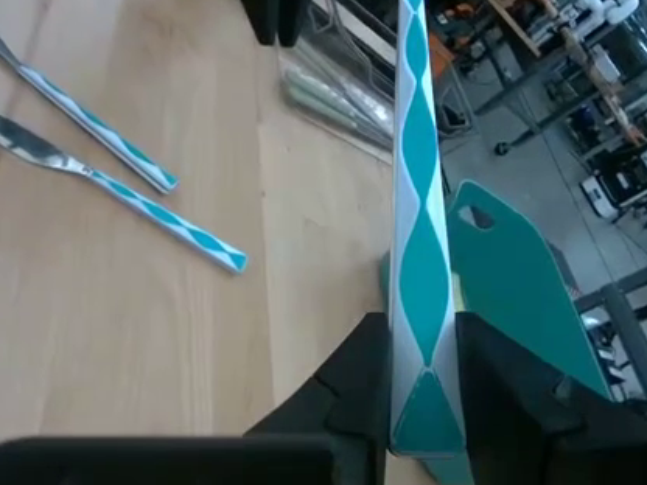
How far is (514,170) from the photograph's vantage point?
402.2 cm

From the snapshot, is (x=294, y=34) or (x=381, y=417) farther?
(x=294, y=34)

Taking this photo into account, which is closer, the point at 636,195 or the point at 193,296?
the point at 193,296

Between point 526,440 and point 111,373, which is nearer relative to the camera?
point 526,440

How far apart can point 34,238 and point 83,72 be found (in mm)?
149

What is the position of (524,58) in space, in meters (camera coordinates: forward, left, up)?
(3.590, -1.492, 1.363)

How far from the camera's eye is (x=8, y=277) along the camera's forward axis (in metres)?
0.279

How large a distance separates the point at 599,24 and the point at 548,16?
1.146 feet

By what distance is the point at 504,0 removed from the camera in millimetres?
3073

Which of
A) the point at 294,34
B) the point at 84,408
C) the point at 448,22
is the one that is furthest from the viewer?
the point at 448,22

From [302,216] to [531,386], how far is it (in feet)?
1.362

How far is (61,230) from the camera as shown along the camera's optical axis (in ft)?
1.022

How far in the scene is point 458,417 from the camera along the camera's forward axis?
91 millimetres

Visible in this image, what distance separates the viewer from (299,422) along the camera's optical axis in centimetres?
6.1

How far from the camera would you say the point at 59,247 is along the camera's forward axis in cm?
30.5

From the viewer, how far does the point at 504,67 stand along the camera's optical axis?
3978mm

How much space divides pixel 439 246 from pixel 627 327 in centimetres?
255.2

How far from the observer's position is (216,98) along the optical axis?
0.477 metres

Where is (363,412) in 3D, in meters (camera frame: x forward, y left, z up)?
(0.063, -0.005, -0.021)

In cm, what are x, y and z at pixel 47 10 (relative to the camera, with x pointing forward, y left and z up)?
(39.0, 20.2, 17.2)

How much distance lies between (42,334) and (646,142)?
218.84 inches

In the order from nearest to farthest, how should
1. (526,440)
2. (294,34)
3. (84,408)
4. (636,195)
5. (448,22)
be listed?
(526,440) → (84,408) → (294,34) → (448,22) → (636,195)

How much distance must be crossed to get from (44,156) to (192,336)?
0.145 m
